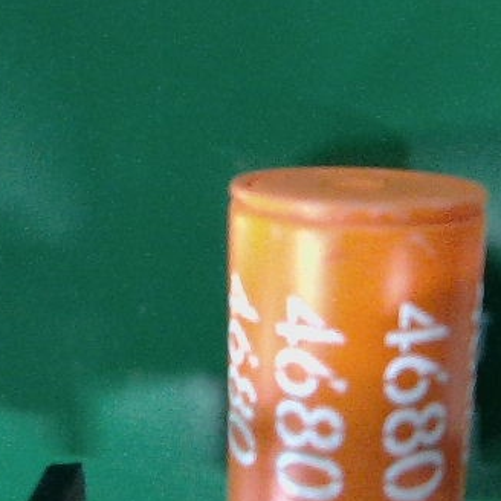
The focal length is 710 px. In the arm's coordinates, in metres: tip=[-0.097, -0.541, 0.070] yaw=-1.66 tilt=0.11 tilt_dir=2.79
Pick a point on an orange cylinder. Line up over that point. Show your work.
Orange cylinder: pixel (355, 368)
Going straight down, the gripper lands at: (304, 469)
Gap right in the image ~ 0.006 m
Gap up in the image ~ 0.042 m
Image right, in the arm's axes = (cos(yaw), sin(yaw)) = (cos(-1.66), sin(-1.66)) = (-0.089, -0.996)
Image up, in the arm's axes = (-sin(yaw), cos(yaw)) = (0.996, -0.089)
Move = gap right * image right + gap up * image up = 0.006 * (-0.089, -0.996) + 0.042 * (0.996, -0.089) = (0.041, -0.010) m
New position = tip + move = (-0.097, -0.541) + (0.041, -0.010) = (-0.056, -0.551) m
Length of the move = sqrt(0.041**2 + (-0.010)**2) = 0.042 m
Lined up already (within 0.02 m)? 0.042 >= 0.02, so no
